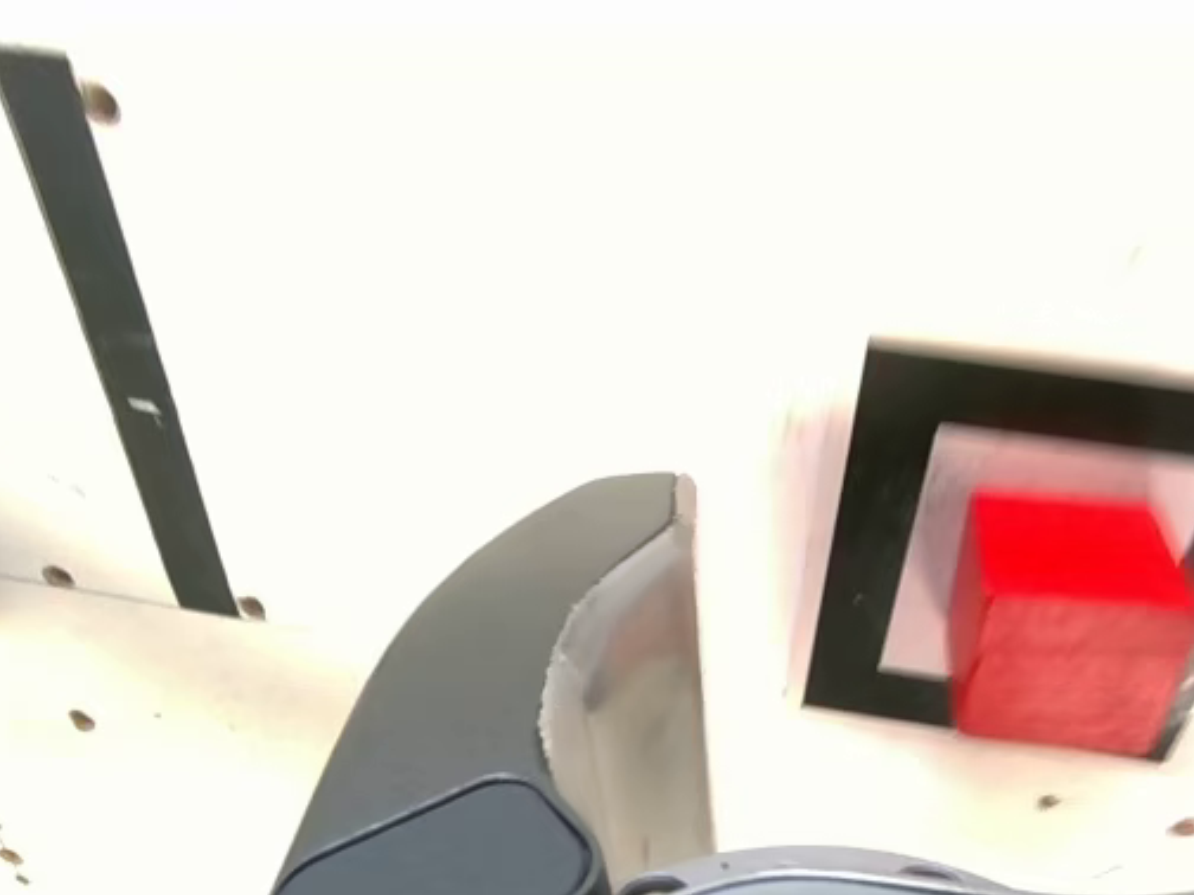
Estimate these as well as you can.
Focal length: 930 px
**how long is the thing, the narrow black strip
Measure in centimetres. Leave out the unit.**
14.9

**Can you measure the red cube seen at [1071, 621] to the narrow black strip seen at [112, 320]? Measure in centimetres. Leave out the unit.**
23.1

